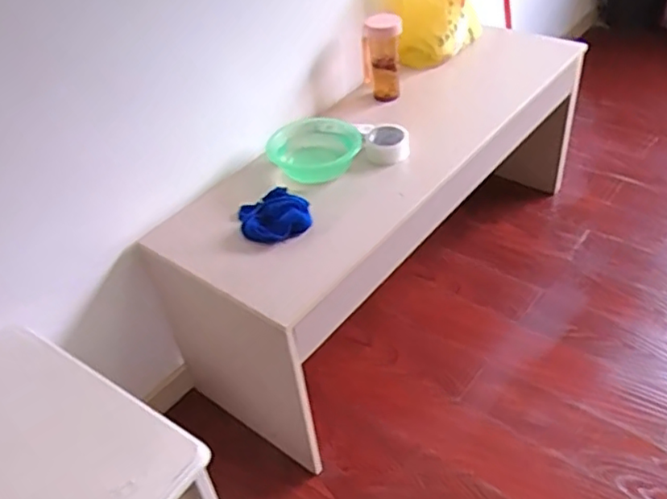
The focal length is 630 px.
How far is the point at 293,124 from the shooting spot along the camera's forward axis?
1505mm

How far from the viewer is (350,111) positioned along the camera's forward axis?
5.492 ft

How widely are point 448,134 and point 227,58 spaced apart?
544 millimetres

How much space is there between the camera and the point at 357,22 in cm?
165.8

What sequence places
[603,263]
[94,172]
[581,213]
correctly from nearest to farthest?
[94,172], [603,263], [581,213]

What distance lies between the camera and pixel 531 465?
1.323 metres

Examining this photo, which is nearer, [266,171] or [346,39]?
[266,171]

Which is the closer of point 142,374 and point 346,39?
point 142,374

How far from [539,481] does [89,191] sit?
3.569 ft

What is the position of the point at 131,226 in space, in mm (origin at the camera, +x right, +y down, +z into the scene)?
(-492, -56, 1544)

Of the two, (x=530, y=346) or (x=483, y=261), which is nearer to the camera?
(x=530, y=346)

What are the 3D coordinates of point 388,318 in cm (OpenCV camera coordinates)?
(14.3, 17.9, 164.5)

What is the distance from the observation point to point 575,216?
1980 millimetres

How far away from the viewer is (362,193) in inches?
54.19

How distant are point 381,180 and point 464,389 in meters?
0.534

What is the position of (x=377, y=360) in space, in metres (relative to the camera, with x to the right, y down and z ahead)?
(0.106, 0.268, 1.532)

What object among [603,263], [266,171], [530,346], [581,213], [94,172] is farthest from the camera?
[581,213]

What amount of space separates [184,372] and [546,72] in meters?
1.199

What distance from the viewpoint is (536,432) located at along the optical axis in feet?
4.558

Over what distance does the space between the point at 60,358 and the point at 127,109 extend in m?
0.484

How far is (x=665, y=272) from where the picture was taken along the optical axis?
1.746 meters

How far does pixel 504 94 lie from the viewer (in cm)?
160.6

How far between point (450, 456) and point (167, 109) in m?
0.953
